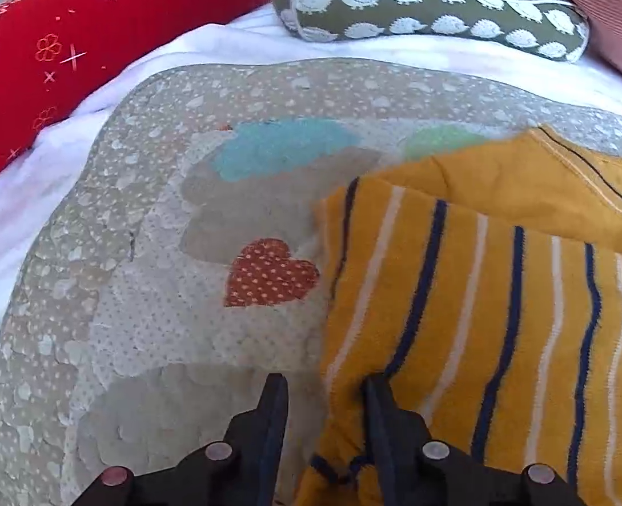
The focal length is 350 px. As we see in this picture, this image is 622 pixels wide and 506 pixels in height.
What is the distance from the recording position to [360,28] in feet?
1.056

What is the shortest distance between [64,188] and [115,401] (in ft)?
0.685

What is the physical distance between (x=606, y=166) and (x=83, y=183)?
1.274ft

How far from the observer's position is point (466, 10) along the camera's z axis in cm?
30.2

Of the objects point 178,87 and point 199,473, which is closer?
point 199,473

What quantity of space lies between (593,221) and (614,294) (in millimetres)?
58

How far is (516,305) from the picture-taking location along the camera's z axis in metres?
0.123

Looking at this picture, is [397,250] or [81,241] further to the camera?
[81,241]

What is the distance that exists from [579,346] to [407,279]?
0.266 ft

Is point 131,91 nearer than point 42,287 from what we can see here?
No

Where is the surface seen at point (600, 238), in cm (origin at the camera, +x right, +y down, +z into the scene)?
(16.3, -1.4, 15.0)

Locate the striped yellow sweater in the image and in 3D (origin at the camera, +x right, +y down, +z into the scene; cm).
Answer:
(546, 319), at (9.6, 2.5, 11.9)

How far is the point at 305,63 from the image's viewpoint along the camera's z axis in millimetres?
284

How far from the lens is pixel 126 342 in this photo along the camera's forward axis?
6.30 inches

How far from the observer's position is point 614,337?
109 mm

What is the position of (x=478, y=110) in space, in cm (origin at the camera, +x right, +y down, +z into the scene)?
(12.7, -11.4, 23.6)

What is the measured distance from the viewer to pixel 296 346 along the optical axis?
0.154m

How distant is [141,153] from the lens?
0.252 m
